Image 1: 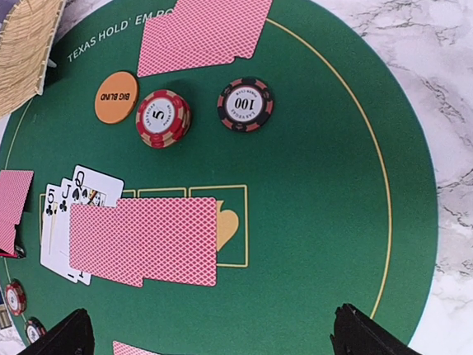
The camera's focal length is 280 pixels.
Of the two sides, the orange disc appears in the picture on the left.
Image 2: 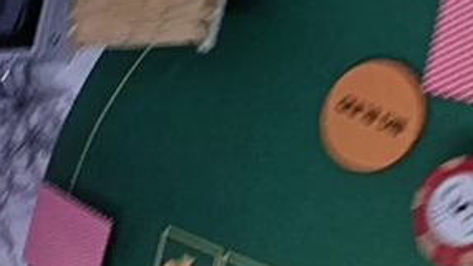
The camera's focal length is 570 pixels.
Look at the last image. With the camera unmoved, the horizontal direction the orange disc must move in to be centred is left.
